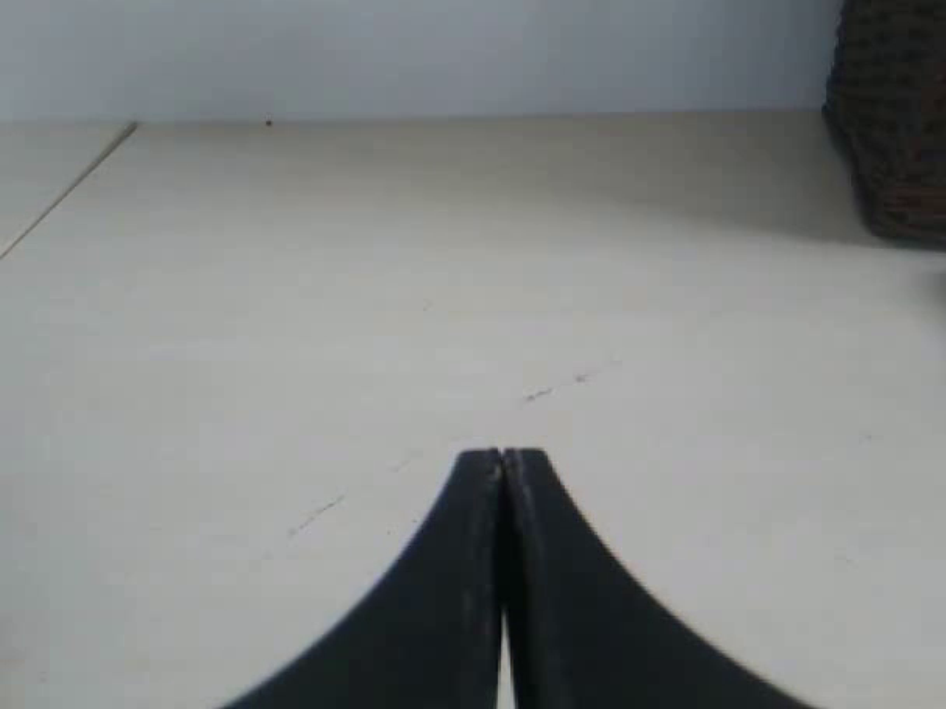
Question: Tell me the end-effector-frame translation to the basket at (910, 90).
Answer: 239 mm to the right / 29 mm up / 361 mm forward

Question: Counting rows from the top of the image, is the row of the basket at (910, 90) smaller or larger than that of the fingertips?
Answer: smaller

